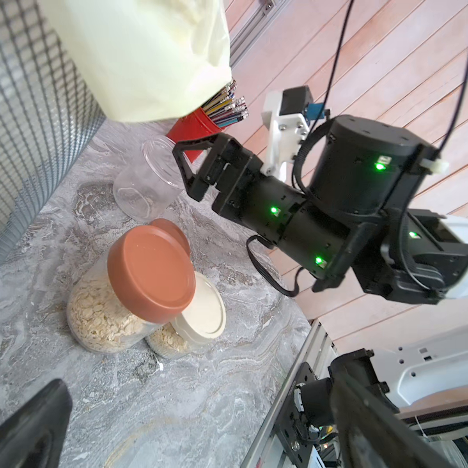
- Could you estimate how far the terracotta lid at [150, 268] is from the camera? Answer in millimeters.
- roughly 218 millimeters
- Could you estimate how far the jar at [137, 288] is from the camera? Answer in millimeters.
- roughly 199 millimeters
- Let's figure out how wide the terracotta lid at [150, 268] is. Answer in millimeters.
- roughly 77 millimeters
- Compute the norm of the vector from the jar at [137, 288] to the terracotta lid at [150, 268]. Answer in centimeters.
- roughly 2.4 centimeters
